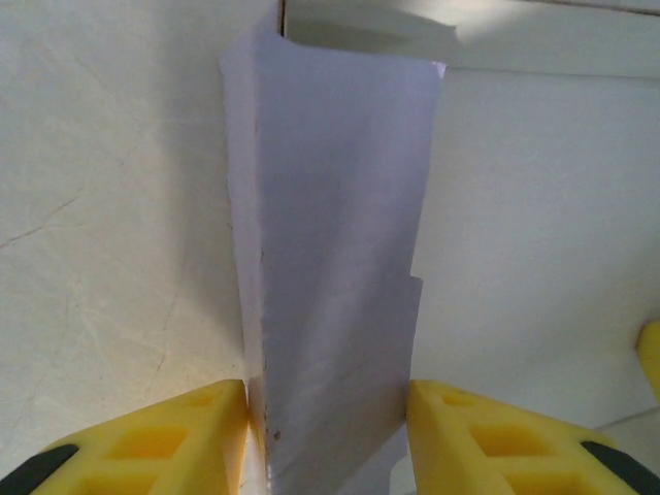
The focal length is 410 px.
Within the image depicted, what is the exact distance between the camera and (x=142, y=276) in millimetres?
81

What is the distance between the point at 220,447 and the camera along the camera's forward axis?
0.07m

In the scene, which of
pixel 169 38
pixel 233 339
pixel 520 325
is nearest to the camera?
pixel 169 38

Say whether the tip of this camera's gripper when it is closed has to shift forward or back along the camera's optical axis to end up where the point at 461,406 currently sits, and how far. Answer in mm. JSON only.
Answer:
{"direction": "back", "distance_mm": 17}

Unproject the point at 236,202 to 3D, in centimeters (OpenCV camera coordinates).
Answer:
(-1.6, -0.9, 7.6)

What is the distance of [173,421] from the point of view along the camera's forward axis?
0.235 feet

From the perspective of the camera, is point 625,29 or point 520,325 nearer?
point 625,29

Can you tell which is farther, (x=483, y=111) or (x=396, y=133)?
(x=483, y=111)

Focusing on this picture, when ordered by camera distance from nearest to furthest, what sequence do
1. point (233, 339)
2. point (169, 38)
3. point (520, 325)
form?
1. point (169, 38)
2. point (233, 339)
3. point (520, 325)

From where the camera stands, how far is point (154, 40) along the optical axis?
0.225ft

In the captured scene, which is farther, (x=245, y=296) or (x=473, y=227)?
(x=473, y=227)

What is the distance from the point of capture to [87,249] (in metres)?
0.08

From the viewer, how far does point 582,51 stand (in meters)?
0.10

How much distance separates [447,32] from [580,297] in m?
0.10

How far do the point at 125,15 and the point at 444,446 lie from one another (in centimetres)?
8.8

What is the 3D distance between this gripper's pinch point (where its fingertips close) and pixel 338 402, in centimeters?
1.0

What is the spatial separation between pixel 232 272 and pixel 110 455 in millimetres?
39

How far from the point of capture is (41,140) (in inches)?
2.66

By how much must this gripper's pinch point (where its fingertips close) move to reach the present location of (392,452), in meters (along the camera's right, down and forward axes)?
(0.016, 0.016, 0.009)

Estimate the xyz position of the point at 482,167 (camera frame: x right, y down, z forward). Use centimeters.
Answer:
(3.9, -2.0, 10.1)

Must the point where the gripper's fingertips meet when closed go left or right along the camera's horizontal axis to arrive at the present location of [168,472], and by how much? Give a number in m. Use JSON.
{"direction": "left", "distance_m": 0.023}

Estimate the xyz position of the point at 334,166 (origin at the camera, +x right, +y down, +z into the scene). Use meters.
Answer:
(0.002, -0.013, 0.066)

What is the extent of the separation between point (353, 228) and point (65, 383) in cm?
6.7

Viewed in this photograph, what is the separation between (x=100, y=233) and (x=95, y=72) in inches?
1.11

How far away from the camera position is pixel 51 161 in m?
0.07

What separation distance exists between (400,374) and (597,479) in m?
0.04

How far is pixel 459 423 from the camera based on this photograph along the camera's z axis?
2.75 inches
